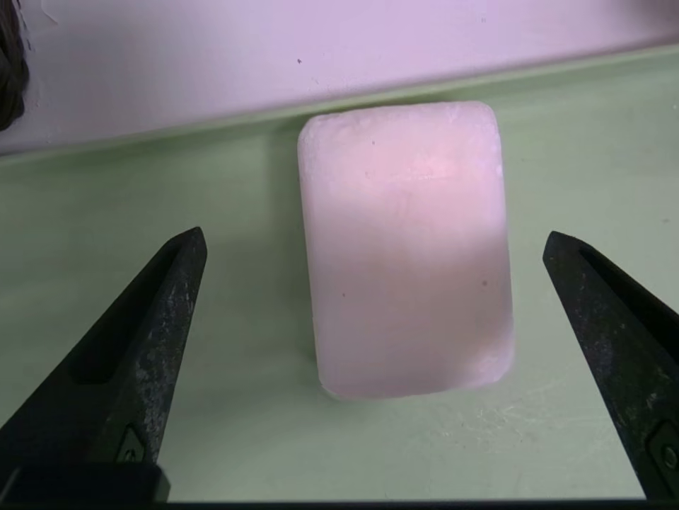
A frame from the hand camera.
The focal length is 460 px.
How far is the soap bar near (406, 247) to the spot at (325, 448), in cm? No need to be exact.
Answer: 8 centimeters
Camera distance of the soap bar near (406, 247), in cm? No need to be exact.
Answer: 13 centimeters or so.
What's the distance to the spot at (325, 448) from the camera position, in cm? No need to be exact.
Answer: Roughly 16 centimeters.
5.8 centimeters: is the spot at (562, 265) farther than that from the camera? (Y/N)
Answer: Y.
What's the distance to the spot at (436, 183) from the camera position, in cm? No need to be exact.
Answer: Its depth is about 13 centimeters.
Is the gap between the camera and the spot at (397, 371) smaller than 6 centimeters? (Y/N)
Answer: N.
